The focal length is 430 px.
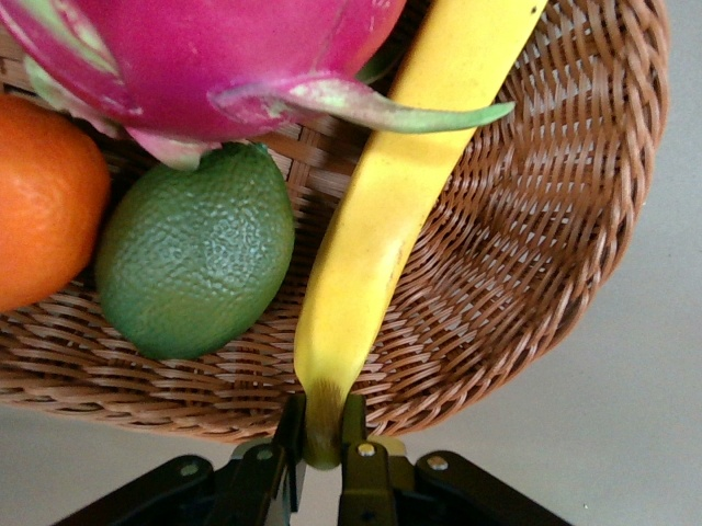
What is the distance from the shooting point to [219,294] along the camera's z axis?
14.3 centimetres

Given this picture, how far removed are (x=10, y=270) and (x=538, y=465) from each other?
33.4 centimetres

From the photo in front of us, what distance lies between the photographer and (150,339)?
0.480 ft

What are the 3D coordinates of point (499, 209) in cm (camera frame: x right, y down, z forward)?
(7.0, -2.6, 20.2)

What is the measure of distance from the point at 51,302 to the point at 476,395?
179 millimetres

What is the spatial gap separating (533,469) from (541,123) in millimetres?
253

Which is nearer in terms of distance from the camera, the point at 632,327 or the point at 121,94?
the point at 121,94

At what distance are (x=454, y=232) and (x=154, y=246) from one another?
14.0cm

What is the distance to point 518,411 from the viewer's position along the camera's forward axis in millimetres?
287

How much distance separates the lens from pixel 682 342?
29.4cm

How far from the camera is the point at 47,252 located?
12.8 cm

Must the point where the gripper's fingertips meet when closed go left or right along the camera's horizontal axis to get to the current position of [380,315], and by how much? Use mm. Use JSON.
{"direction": "right", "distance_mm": 20}

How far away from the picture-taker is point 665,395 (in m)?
0.31

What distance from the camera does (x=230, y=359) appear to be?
0.19 meters

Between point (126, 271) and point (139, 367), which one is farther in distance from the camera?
point (139, 367)

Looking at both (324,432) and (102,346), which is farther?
(102,346)

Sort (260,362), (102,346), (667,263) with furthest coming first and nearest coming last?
(667,263), (260,362), (102,346)

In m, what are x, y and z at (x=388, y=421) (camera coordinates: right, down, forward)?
(0.015, 0.067, 0.182)

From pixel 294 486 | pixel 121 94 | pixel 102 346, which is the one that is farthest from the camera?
pixel 102 346

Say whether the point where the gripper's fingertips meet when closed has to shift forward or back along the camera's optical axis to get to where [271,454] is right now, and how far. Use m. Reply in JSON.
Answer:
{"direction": "back", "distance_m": 0.047}

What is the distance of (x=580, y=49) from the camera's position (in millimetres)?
156

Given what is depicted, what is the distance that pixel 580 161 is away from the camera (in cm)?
17.0

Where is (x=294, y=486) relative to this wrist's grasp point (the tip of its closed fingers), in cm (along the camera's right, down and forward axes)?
(-0.7, 0.8, -3.5)

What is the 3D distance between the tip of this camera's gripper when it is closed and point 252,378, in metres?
0.04

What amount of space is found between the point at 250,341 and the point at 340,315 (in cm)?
6.8

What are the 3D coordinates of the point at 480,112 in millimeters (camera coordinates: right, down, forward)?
(37, -45, 124)

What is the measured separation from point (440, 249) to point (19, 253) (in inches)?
6.68
